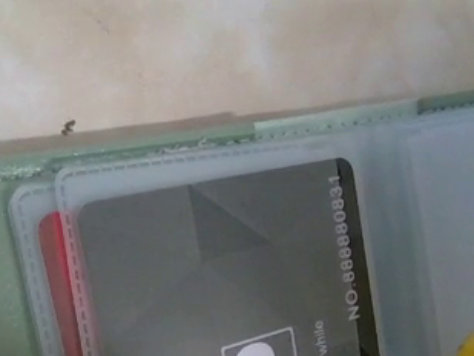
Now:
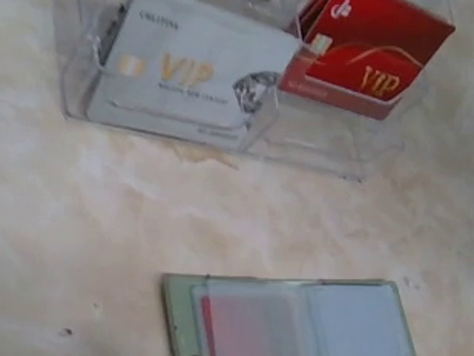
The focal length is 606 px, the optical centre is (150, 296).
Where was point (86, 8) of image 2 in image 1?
out of view
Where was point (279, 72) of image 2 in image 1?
out of view
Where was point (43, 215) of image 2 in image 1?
out of view
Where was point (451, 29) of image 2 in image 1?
out of view
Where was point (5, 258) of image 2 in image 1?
out of view
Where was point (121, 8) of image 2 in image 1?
out of view
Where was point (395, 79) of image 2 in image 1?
out of view
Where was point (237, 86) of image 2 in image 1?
out of view
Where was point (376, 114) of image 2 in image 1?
out of view
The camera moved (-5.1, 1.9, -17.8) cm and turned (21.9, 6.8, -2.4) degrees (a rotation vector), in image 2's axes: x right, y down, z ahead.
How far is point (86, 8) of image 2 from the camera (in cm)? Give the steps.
Match in image 1: out of view, so can't triangulate
Depth: about 25.5 cm
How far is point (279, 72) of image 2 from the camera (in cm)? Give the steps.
Match in image 1: out of view, so can't triangulate
Depth: about 28.0 cm
